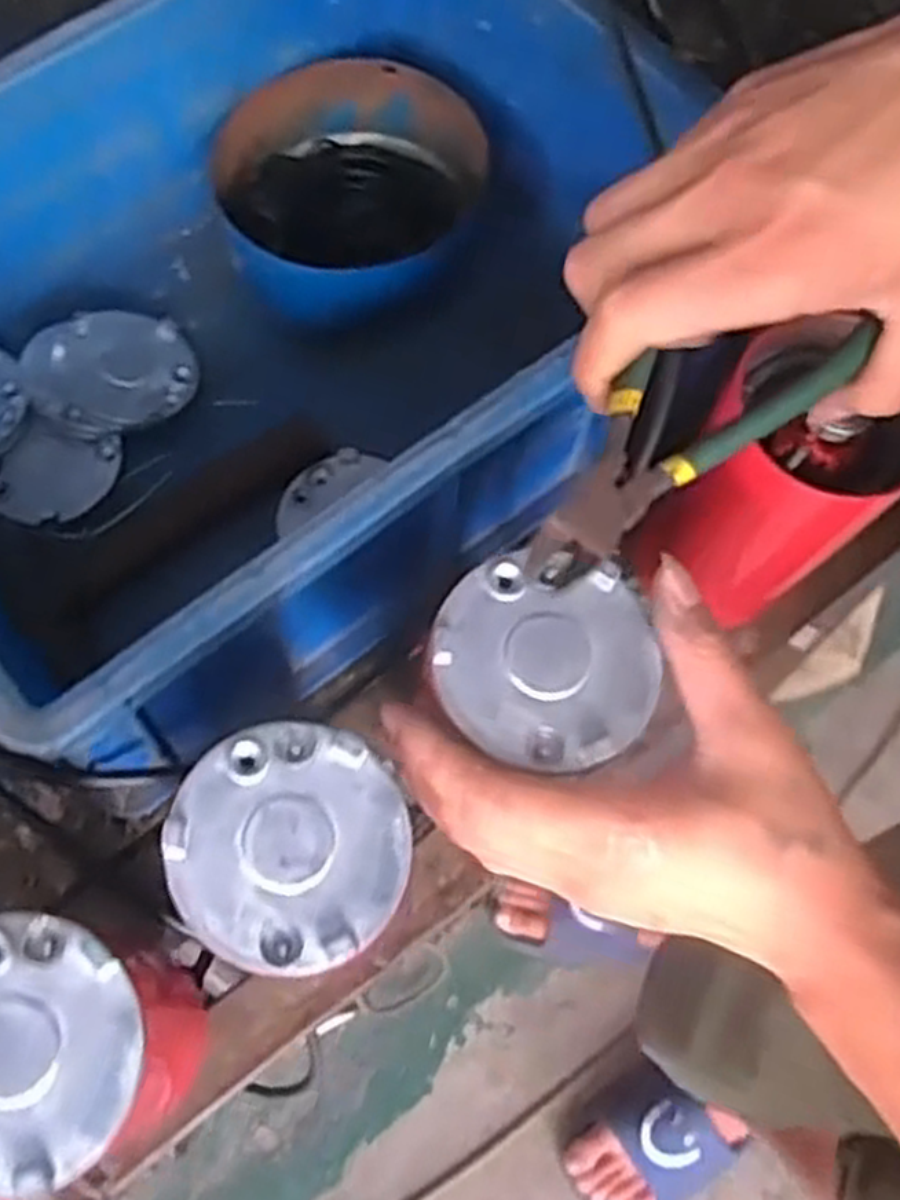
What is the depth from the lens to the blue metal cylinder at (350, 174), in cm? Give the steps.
Opposite edges: (209, 175), (490, 175)
True size across the line of sight ≈ 15.4 cm
Apparent size = 490 − 209 = 281 px
Focal length ≈ 1090 px
Distance = focal length × true size / apparent size = 1090 × 15.4 / 281 = 59.7 cm
